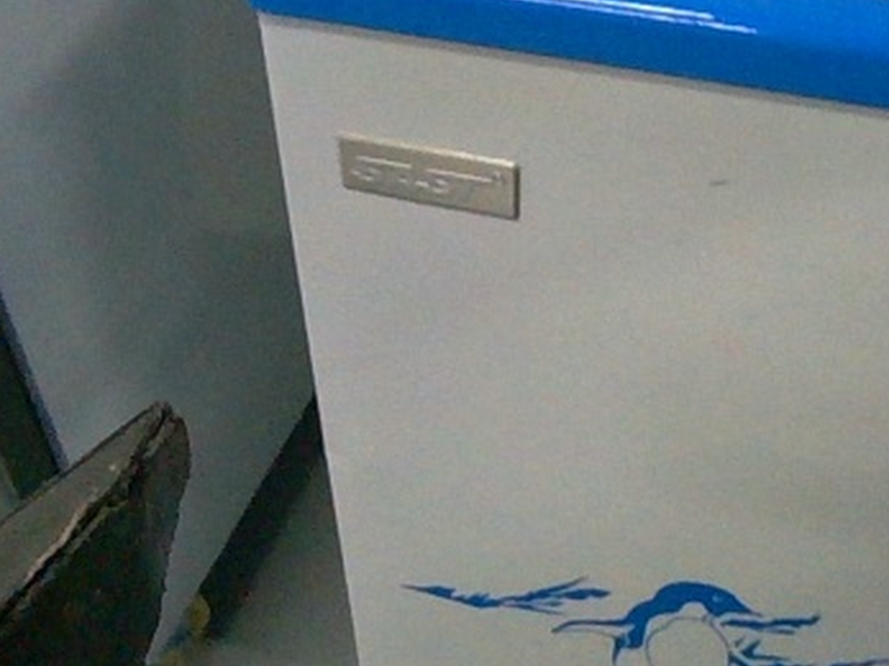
Up or down, and how much, to bring the fingers in line with the blue penguin drawing in the wrist camera picture? Tell me briefly.
=> Looks like 34.8 centimeters down.
Straight-line distance, gripper fingertips to the small metal nameplate? Tell me briefly.
=> Looks like 28.4 centimeters.
tcp to the blue penguin drawing along the approach axis, how far
Answer in a sentence.
=> It's 25.0 centimeters.
gripper to the blue penguin drawing: go left or go right? Tell me briefly.
=> Looks like right.
